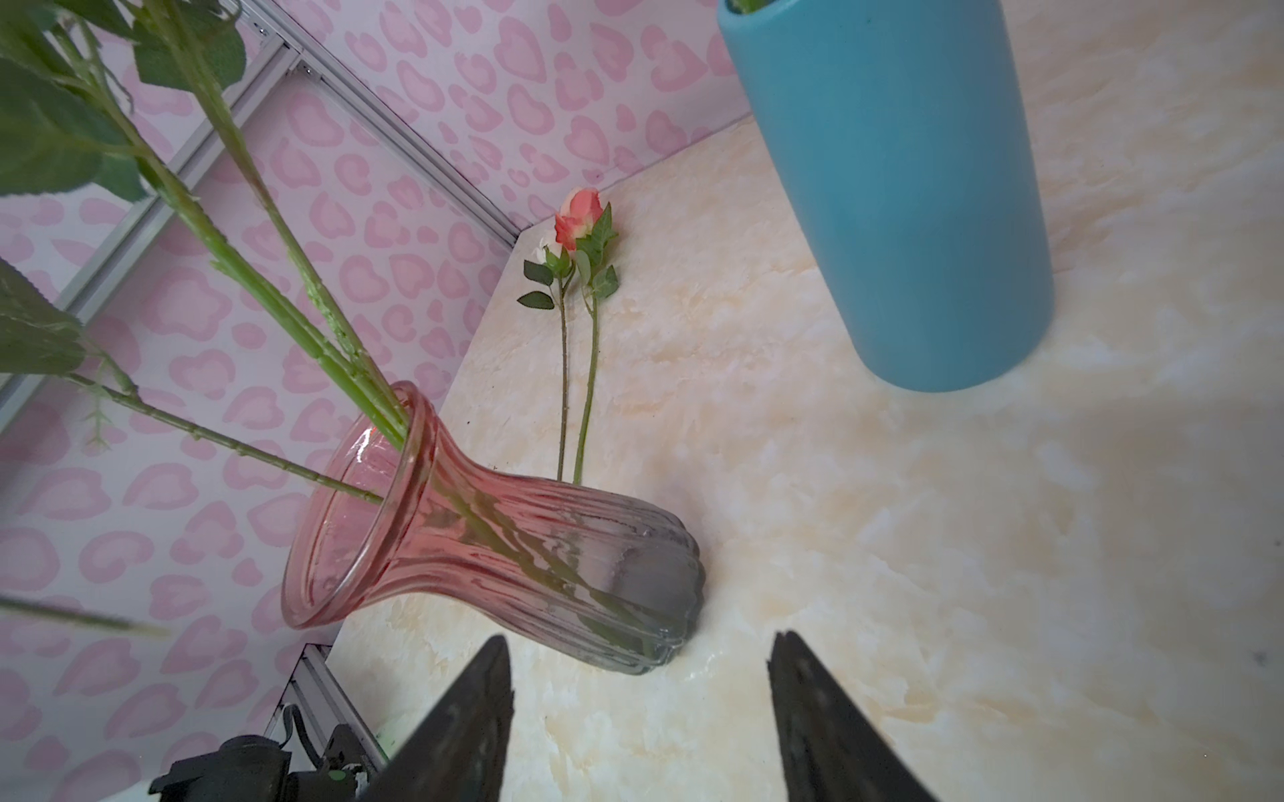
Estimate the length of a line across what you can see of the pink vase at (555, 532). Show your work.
Real size ≈ 22.1 cm
Edges: (311, 499), (698, 552)
Size in the image = √((698 − 311)² + (552 − 499)²) = 391 px
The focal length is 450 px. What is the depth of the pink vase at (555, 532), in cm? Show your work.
Distance from the camera = focal length × real size / size in the image = 450 × 22.1 / 391 = 25.4 cm
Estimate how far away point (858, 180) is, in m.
0.162
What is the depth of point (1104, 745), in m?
0.171
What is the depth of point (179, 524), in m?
0.574
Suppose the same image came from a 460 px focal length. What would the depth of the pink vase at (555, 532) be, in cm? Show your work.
Distance from the camera = focal length × real size / size in the image = 460 × 22.1 / 391 = 26.0 cm
